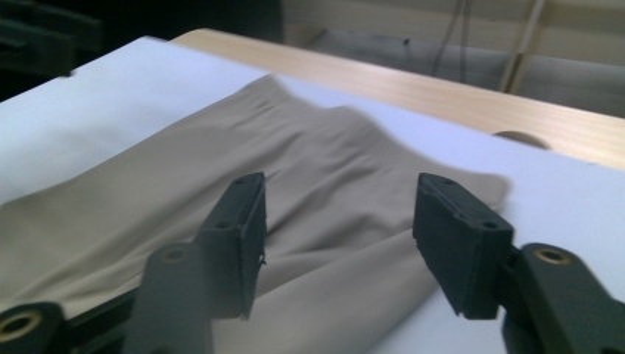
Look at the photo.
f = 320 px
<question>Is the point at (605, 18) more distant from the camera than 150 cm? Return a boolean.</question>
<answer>False</answer>
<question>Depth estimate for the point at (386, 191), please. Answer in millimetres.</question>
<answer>Roughly 228 mm from the viewpoint.</answer>
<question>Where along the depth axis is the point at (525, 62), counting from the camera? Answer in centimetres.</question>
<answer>119.8 cm or so.</answer>
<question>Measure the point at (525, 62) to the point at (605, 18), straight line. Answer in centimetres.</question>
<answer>It's about 23.4 cm.</answer>
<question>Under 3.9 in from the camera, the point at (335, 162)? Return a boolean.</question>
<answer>False</answer>
